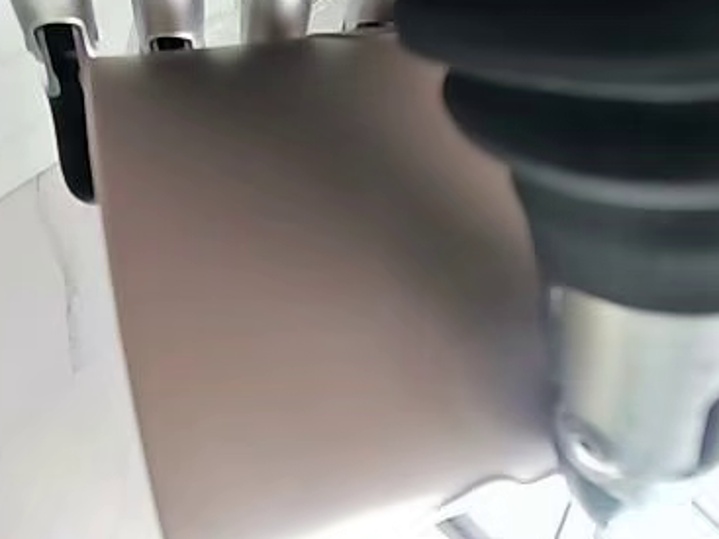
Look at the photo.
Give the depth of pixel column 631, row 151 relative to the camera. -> 57 mm.
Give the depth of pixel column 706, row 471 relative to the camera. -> 87 mm.
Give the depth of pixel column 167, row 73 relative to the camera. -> 100 mm.
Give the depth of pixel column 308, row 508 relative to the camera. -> 90 mm.
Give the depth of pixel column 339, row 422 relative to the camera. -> 89 mm.
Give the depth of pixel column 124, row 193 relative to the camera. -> 88 mm.
